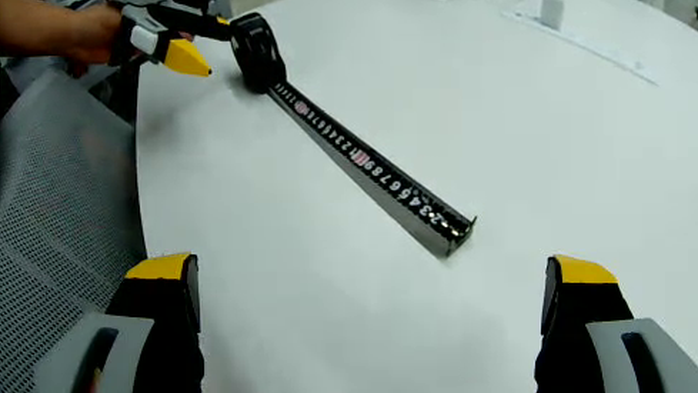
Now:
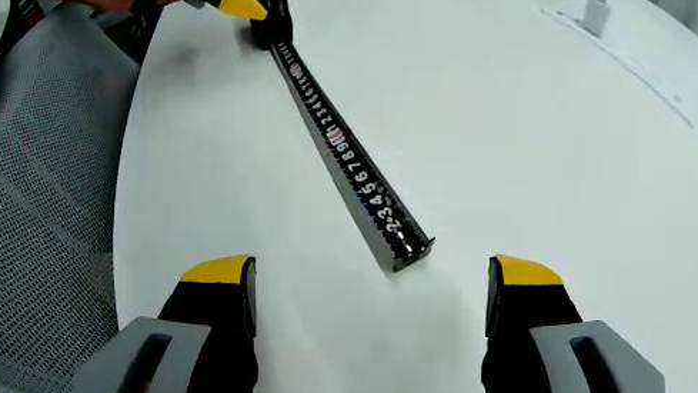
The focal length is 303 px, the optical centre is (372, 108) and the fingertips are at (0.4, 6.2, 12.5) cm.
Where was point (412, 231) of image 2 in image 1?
[454, 218]
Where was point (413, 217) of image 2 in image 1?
[451, 207]
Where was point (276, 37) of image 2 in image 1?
[271, 80]
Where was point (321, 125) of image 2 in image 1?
[343, 150]
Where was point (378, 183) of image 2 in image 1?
[412, 187]
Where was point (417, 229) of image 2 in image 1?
[457, 215]
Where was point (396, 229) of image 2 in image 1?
[439, 220]
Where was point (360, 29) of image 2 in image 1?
[347, 61]
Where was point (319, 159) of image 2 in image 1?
[349, 181]
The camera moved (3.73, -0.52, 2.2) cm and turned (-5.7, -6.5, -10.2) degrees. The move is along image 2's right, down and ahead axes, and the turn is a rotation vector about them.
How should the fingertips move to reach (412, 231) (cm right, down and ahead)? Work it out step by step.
Match in image 1: (454, 218)
Lens distortion: small
With the camera's turn undone = (454, 218) rotated by (5.7, 6.5, 10.2) degrees = (470, 204)
Parallax in x = 470 − 412 = 58 px
Pixels from centre = 470 − 372 = 98 px
Depth = (focal length × move right − pixels from centre × move ahead) / parallax = (303 × 3.73 − 98 × 2.2) / 58 = (1130.19 − 215.6) / 58 = 914.59 / 58 = 15.8 cm
Right of the camera ≈ 2.2 cm
Down from the camera ≈ 6.8 cm
Offset = (right, down, depth) − fingertips = (2.2, 6.8, 15.8) − (0.4, 6.2, 12.5) = (1.8, 0.6, 3.3) cm
If I closed now, would that point be between the fingertips? no
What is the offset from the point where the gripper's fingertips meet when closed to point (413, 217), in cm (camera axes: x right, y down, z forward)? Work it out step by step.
Match in image 1: (451, 207)
Lens distortion: small
With the camera's turn undone = (451, 207) rotated by (5.7, 6.5, 10.2) degrees = (469, 193)
Parallax in x = 469 − 413 = 56 px
Pixels from centre = 469 − 372 = 97 px
Depth = (focal length × move right − pixels from centre × move ahead) / parallax = (303 × 3.73 − 97 × 2.2) / 56 = (1130.19 − 213.4) / 56 = 916.79 / 56 = 16.4 cm
Right of the camera ≈ 2.3 cm
Down from the camera ≈ 6.2 cm
Offset = (right, down, depth) − fingertips = (2.3, 6.2, 16.4) − (0.4, 6.2, 12.5) = (1.9, 0.0, 3.9) cm
If I closed now, would that point be between the fingertips? no
